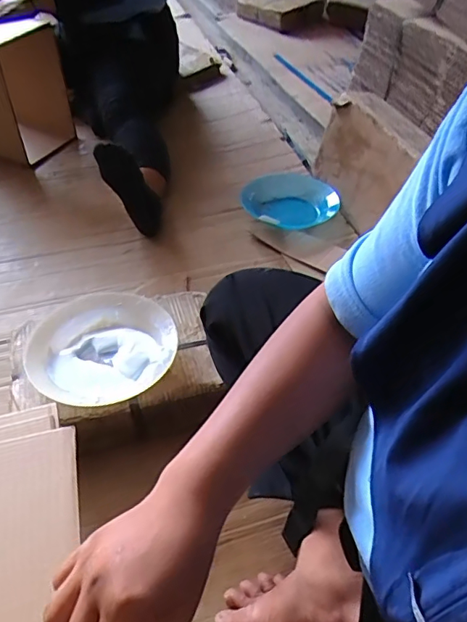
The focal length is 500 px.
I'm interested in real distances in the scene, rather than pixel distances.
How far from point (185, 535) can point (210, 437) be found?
73 millimetres

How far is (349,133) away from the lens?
3.530 feet

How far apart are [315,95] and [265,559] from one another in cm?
131.1

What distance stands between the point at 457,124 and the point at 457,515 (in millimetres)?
207

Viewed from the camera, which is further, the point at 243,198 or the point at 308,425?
the point at 243,198

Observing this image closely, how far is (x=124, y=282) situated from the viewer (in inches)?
38.49

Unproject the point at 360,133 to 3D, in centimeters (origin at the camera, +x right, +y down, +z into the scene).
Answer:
(26.9, -37.4, 105.2)

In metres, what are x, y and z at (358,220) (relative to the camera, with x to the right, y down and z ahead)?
(0.267, -0.194, 1.062)

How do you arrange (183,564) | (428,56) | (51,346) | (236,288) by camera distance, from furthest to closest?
(428,56), (51,346), (236,288), (183,564)

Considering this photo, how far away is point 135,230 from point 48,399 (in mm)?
487

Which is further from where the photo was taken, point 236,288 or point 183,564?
point 236,288

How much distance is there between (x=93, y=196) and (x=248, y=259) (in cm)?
40.1

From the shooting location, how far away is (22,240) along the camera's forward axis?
104.1 centimetres

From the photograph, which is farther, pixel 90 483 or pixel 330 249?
pixel 330 249

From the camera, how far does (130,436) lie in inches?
27.06

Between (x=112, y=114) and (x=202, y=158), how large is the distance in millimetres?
326

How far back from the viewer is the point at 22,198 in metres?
1.133

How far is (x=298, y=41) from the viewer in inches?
72.72

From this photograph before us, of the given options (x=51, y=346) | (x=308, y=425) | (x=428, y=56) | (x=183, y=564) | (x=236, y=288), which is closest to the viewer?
(x=183, y=564)

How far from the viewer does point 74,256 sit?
1.019 m

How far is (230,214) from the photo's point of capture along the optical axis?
112.5 centimetres

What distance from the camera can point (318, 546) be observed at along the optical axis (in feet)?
1.692

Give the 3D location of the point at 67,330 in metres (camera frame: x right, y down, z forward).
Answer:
(-0.255, 0.031, 0.765)
